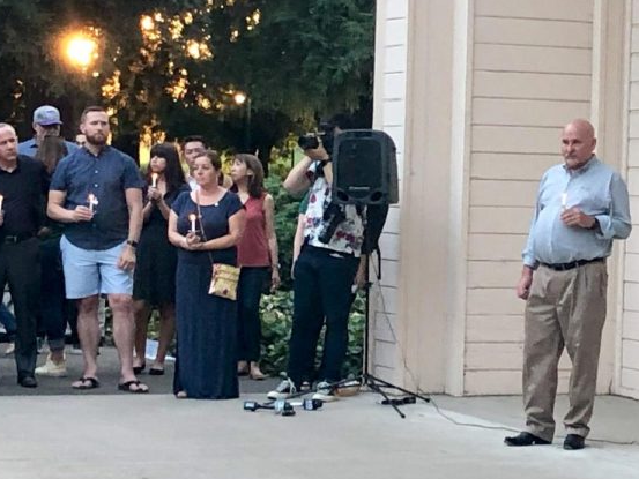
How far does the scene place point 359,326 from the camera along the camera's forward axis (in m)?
14.1

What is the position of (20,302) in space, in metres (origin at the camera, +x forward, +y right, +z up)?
(11.67, -2.05, -0.44)

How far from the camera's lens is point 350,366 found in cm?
1312

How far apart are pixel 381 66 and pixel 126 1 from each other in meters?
15.3

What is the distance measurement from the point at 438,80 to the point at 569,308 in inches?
107

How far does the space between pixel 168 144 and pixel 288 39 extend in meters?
15.2

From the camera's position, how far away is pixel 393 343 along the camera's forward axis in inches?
467

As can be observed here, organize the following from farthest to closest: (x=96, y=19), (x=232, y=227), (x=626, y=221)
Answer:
1. (x=96, y=19)
2. (x=232, y=227)
3. (x=626, y=221)

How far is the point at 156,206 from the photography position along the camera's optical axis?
12679 mm

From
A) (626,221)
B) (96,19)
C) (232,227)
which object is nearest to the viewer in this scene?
(626,221)

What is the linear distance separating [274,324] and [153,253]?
72.0 inches

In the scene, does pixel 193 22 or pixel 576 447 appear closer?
pixel 576 447

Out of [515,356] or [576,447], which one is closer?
[576,447]

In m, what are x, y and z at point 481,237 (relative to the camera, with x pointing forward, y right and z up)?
(11.64, 1.11, 0.02)

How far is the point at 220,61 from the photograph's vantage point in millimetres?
28278

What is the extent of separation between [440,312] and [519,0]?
87.8 inches

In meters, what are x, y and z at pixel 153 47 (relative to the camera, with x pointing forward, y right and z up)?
(28.15, -2.76, 3.18)

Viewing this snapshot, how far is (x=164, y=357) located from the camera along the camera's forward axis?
13.1 meters

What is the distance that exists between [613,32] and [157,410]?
4114 mm

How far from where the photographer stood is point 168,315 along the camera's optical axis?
42.4ft

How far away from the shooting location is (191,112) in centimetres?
2978

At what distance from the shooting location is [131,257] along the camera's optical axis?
11.6m

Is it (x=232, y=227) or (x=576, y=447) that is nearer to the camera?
(x=576, y=447)
